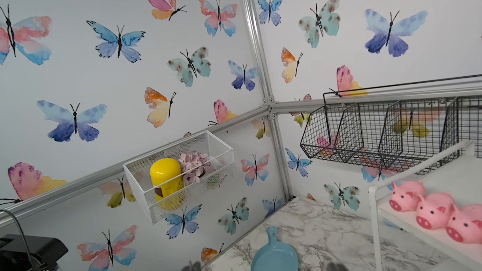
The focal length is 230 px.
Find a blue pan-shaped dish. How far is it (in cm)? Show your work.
Location: (274, 260)
Endpoints: (255, 255), (296, 255)
Size in the image = 296 − 255 = 41 px
Real size ≈ 13.2 cm
Depth = focal length × real size / size in the image = 230 × 13.2 / 41 = 74.0 cm
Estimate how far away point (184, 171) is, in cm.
60.8
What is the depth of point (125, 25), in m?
0.668
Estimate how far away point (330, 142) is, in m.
0.771
